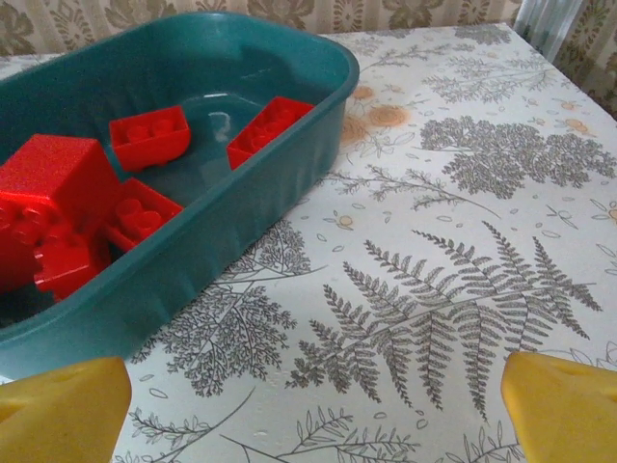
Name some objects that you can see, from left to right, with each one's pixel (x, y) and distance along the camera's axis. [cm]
- red toy brick: [18, 266], 18.4 cm
- red toy brick: [50, 180], 15.3 cm
- red toy brick: [67, 260], 16.6 cm
- red toy brick: [140, 142], 23.6 cm
- red toy brick: [141, 210], 19.9 cm
- teal plastic bin: [222, 68], 28.8 cm
- red toy brick: [281, 113], 25.7 cm

